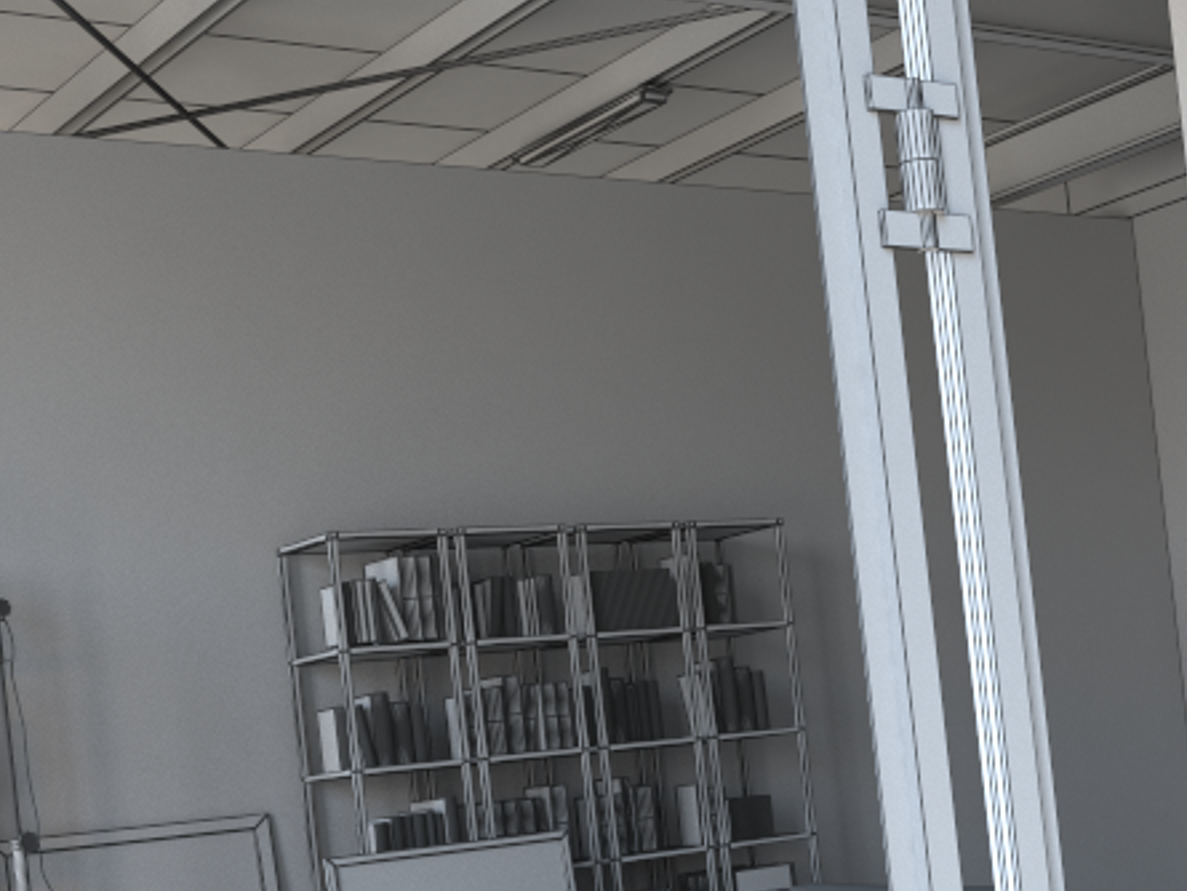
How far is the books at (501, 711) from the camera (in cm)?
885.9
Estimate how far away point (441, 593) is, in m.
8.671
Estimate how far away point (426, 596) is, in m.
8.616
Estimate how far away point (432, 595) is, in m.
8.644
